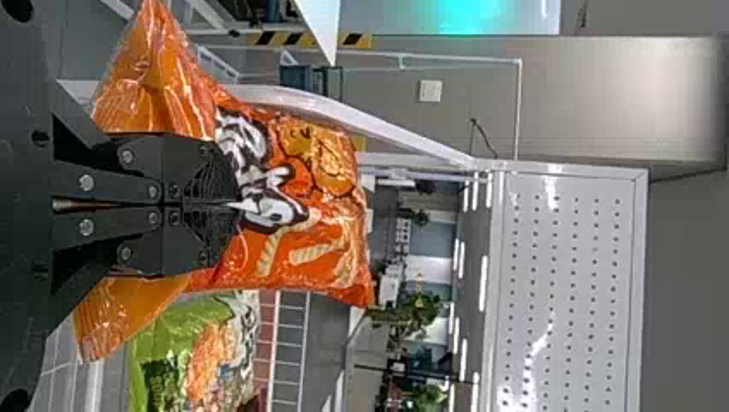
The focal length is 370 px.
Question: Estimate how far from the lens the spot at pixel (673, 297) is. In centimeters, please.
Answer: 219.1 centimeters.

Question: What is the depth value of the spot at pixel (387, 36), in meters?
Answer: 2.199 meters.

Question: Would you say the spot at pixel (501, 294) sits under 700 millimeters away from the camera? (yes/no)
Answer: Yes.

